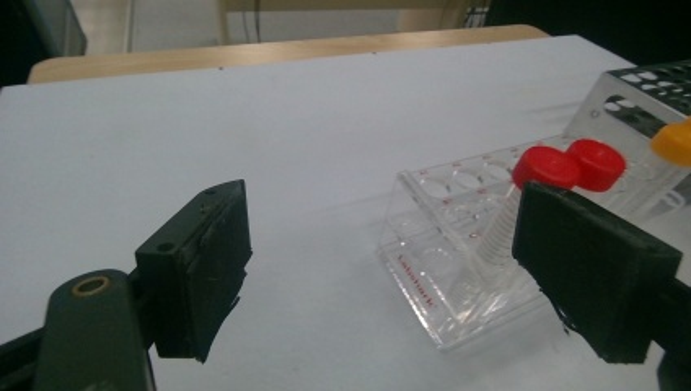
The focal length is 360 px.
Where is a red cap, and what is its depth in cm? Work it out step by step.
Pixel: (600, 160)
Edge pixels: (573, 143), (613, 184)
Size in pixels = sqrt((613 - 573)^2 + (184 - 143)^2) = 57 px
Physical size: about 2.0 cm
Distance from the camera = focal length * physical size / size in pixels = 360 * 2.0 / 57 = 12.6 cm
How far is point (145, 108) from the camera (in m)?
0.34
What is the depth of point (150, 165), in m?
0.28
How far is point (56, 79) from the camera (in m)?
0.39
